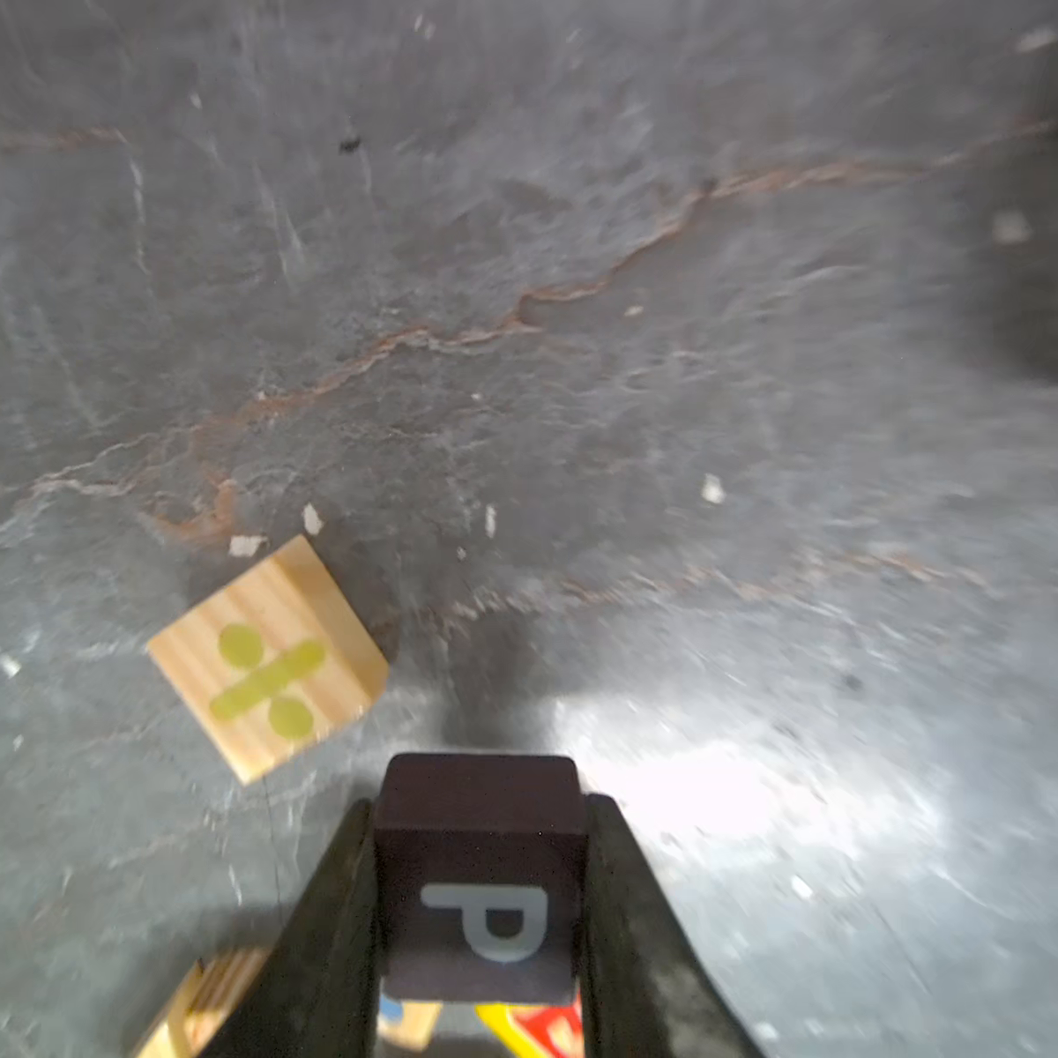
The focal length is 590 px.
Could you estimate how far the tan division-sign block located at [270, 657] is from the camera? Around 0.102 m.
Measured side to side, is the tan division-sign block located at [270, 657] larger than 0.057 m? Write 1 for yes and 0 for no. 0
